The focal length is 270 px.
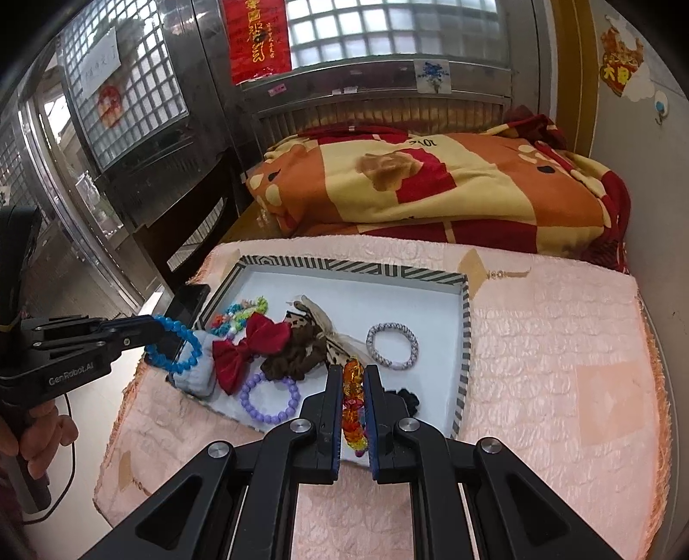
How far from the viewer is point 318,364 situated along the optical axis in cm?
29.3

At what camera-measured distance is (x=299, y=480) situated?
0.063 m

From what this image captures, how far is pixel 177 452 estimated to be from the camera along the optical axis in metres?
0.242

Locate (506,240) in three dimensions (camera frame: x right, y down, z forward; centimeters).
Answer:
(23.1, -9.4, 33.0)

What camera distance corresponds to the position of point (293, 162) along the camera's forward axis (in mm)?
410

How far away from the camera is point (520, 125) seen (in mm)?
389

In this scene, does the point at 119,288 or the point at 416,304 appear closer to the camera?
the point at 416,304

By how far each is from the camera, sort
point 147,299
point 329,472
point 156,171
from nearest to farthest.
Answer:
point 329,472 < point 156,171 < point 147,299

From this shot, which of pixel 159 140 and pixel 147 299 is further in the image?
pixel 147 299

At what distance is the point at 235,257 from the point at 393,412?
42.6 centimetres

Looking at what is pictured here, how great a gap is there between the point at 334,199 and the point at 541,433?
0.393 meters

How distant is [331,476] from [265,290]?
34.9cm

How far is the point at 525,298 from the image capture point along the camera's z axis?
0.981 ft

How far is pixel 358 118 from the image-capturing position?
523 millimetres

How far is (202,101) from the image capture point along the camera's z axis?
486 mm

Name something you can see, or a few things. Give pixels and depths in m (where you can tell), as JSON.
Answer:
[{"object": "pink quilted cover", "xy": [551, 345], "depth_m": 0.254}, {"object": "grey-white bracelet", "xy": [393, 345]}, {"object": "purple bead bracelet", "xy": [269, 399]}, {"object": "blue bead bracelet", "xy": [175, 345]}, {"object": "red bow", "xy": [248, 351], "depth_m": 0.291}]

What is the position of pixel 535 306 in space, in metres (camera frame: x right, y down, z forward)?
(0.250, 0.001, 0.290)

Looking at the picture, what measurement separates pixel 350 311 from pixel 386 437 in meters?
0.266
